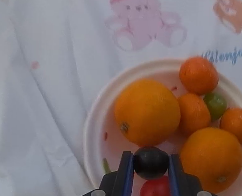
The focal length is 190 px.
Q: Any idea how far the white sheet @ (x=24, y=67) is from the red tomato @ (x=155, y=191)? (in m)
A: 0.199 metres
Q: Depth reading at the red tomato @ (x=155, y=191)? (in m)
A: 0.148 metres
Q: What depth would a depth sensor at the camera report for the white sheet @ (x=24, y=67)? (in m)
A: 0.211 metres
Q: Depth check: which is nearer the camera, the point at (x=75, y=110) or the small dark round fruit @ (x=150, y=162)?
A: the small dark round fruit @ (x=150, y=162)
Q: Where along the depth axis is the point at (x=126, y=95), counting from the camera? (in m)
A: 0.168 metres
